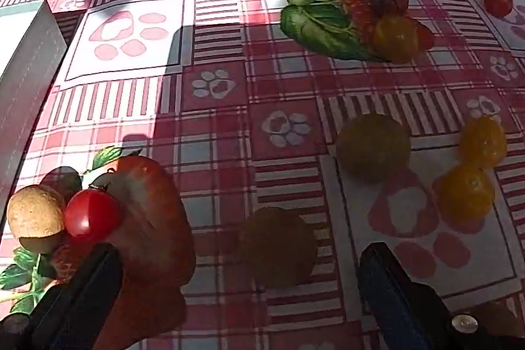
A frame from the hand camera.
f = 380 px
- Does the brown fruit seen at (278, 246) appear to the left or to the right of the dull yellow-brown round fruit seen at (373, 145) in the frame?
= left
- With the gripper fingers opening to 1 cm, is the brown fruit seen at (278, 246) narrow enough to fit between them?
= no
- Relative position in the image: is the red tomato seen at (93, 213) right or left of the dull yellow-brown round fruit seen at (373, 145)?
= left
- In image coordinates, must the dull yellow-brown round fruit seen at (373, 145) move up or down to reach the red tomato seen at (93, 213)?
= down
- Tell me whether the brown fruit seen at (278, 246) needs to go down or up in the image to reach the dull yellow-brown round fruit seen at (373, 145).
= up
